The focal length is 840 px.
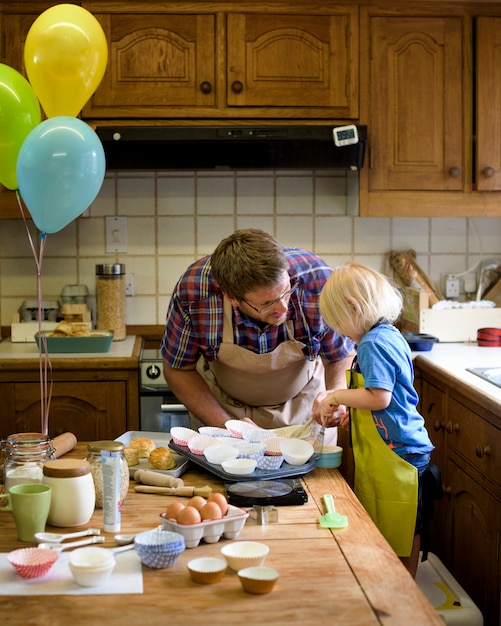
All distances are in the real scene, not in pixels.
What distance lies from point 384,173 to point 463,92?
46cm

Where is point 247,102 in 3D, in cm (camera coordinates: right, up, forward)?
(-1, 84, 333)

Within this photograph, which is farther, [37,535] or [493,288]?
[493,288]

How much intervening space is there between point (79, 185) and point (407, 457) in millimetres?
1019

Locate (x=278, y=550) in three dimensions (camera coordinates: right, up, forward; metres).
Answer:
(0.05, -0.39, 1.39)

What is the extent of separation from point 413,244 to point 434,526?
131cm

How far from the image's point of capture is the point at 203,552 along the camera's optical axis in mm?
1376

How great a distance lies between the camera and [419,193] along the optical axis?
11.2ft

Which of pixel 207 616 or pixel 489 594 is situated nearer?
pixel 207 616

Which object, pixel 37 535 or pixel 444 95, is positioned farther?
pixel 444 95

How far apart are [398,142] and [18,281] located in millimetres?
1756

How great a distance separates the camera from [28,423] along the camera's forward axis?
317cm

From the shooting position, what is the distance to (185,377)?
250 cm

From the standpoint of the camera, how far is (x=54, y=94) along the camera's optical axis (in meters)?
2.20

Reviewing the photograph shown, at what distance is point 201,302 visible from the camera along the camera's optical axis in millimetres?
2379

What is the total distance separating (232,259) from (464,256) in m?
2.07

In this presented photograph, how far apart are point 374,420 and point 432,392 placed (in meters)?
1.08

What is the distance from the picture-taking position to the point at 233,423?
6.60 feet

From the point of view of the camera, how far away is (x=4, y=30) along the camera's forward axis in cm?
329

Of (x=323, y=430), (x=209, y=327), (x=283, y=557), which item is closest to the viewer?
(x=283, y=557)

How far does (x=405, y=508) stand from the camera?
2.01 meters

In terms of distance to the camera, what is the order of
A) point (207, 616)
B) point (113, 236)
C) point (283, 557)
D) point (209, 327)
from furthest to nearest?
point (113, 236), point (209, 327), point (283, 557), point (207, 616)

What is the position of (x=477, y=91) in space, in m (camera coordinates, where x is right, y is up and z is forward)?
(0.92, 0.90, 3.40)
